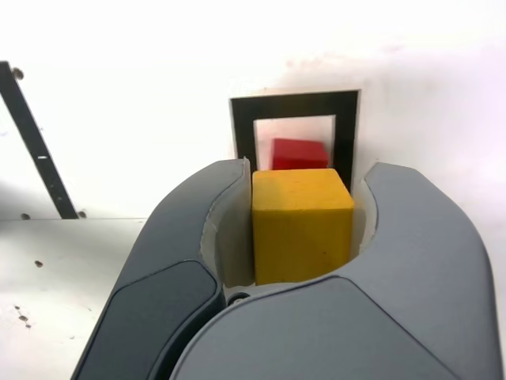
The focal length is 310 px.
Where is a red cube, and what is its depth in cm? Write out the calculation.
Pixel: (290, 153)
Edge pixels: (272, 154), (326, 154)
Apparent span = 326 - 272 = 54 px
Physical span ≈ 4.1 cm
Distance from the camera = focal length * physical span / apparent span = 310 * 4.1 / 54 = 23.5 cm
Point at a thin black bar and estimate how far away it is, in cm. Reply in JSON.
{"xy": [37, 154], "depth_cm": 27.8}
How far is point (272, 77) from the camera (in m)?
0.227
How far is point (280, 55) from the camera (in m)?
0.219
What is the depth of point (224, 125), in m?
0.249
